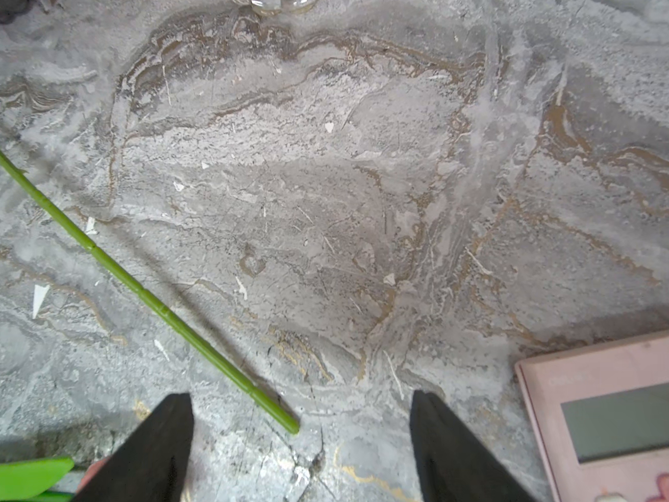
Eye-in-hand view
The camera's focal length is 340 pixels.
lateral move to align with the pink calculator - right by 14.2 cm
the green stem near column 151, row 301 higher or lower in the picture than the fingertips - higher
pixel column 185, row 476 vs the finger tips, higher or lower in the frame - lower
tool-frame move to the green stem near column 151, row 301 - left by 8.1 cm, then down by 3.0 cm, then forward by 7.8 cm
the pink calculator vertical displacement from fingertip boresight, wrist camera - down by 5.2 cm
